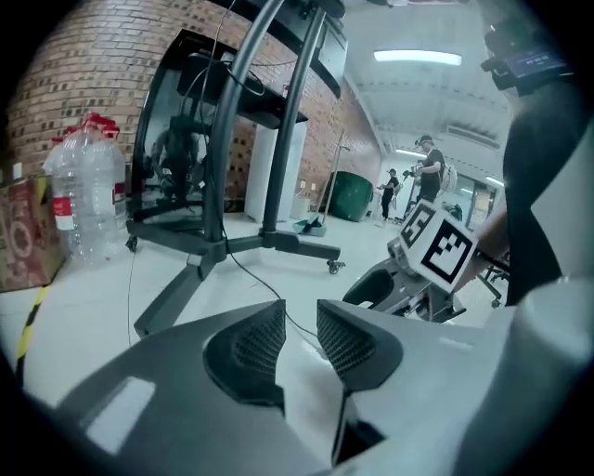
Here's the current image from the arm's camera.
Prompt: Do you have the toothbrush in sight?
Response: nope

Prompt: Determine whether the spot at pixel (405,131) is positioned farther from the camera than the spot at pixel (292,363).
Response: yep

Prompt: Find the stand and give the pixel.
Response: (224,246)

